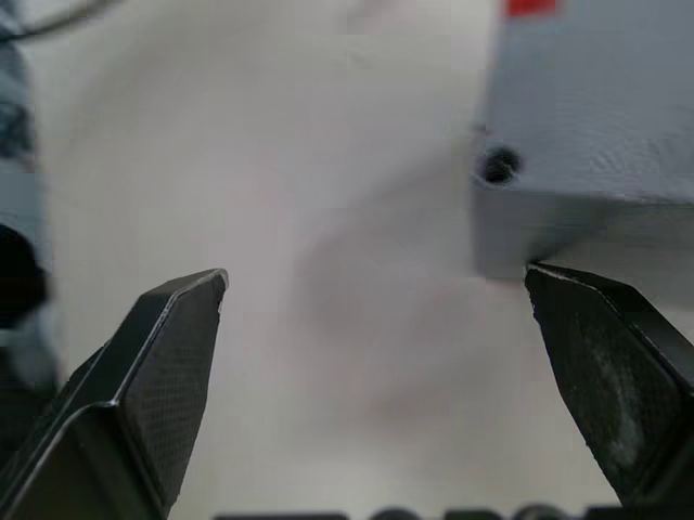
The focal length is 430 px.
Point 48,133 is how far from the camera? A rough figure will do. ~232 millimeters.
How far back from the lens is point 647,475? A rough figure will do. ~62 millimeters.
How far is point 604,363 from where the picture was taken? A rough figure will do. ~72 millimeters.
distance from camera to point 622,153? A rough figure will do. ~72 millimeters.
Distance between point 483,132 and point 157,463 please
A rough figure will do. ~77 millimeters.
